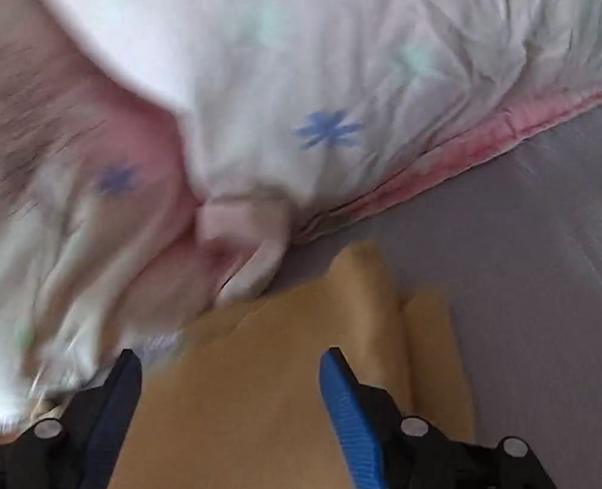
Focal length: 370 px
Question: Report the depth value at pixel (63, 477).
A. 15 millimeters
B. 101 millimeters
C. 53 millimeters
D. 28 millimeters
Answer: C

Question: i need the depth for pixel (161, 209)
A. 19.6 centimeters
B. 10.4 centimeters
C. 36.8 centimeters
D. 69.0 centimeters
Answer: A

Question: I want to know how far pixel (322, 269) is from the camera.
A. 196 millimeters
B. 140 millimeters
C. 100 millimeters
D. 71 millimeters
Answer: A

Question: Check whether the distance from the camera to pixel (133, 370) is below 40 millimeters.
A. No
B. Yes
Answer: A

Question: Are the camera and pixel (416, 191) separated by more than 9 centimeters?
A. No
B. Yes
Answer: B

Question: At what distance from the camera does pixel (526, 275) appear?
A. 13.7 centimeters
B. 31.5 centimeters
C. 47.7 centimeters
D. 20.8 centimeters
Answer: A

